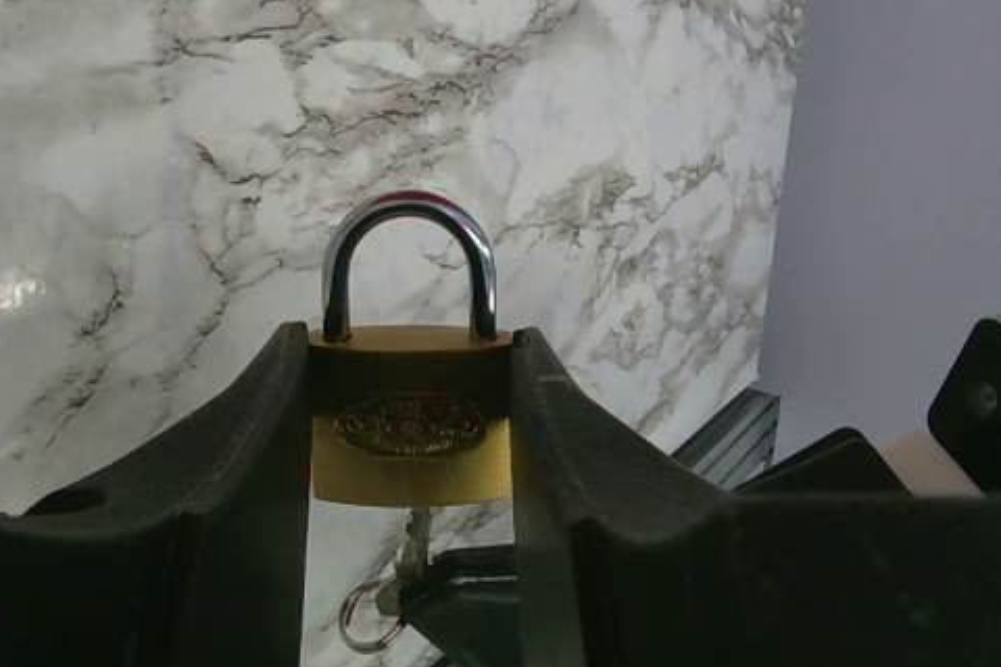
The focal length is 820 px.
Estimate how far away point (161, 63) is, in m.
0.21
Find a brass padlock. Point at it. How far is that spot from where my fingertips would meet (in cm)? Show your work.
Where the fingertips would meet: pixel (416, 344), depth ≈ 14.9 cm
Brass padlock: pixel (411, 409), depth ≈ 14.4 cm
Ahead = object depth - fingertip depth = 14.4 - 14.9 = -0.5 cm
Right of the fingertips ≈ -0.1 cm
Down from the fingertips ≈ 1.1 cm
Total distance = √(ahead² + right² + down²) = √((-0.5)² + (-0.1)² + 1.1²) = 1.2 cm
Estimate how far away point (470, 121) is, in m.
0.32
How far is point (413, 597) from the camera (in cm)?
16.4
